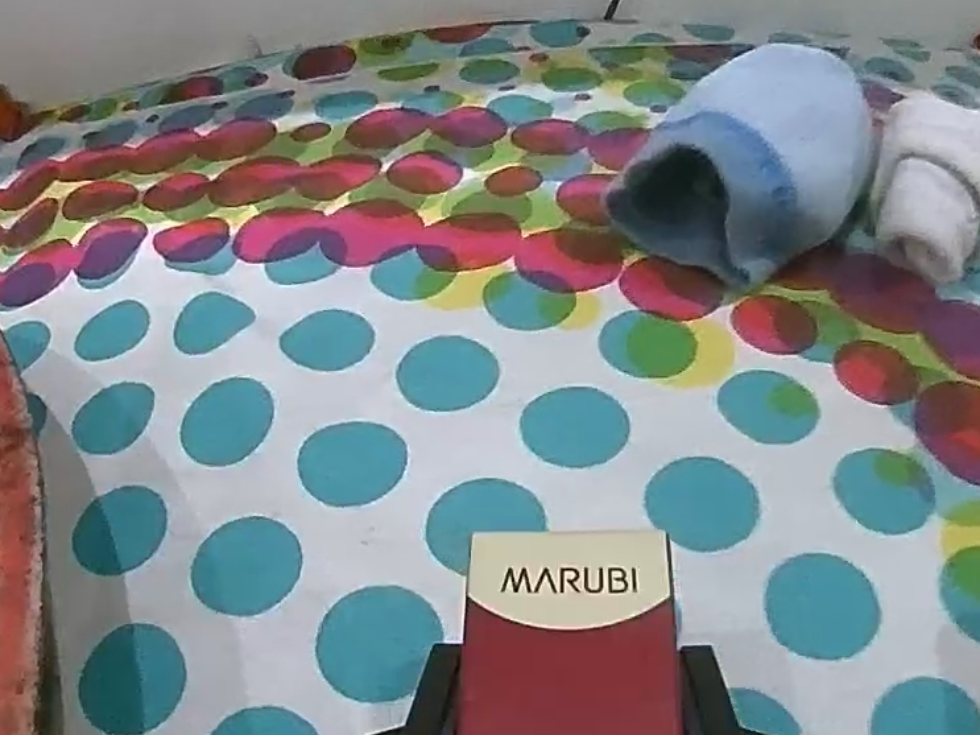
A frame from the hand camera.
The way the red oval tray at x=4, y=413 must go, vertically in the frame, to land at the cream top printed MARUBI is down.
Carrying the cream top printed MARUBI to the red oval tray at x=4, y=413 means a horizontal move to the left in the frame.
